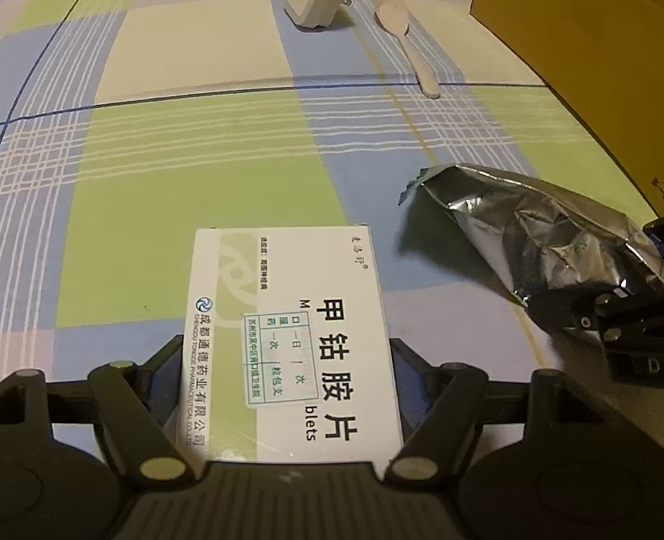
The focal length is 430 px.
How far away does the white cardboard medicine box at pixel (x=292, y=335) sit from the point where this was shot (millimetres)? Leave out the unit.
142

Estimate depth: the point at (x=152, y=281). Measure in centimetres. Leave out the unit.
18.8

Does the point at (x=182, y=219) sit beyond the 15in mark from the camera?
no

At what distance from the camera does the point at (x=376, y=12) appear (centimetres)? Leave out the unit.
37.5

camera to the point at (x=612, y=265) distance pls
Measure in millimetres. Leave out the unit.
154

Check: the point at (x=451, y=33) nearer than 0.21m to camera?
no

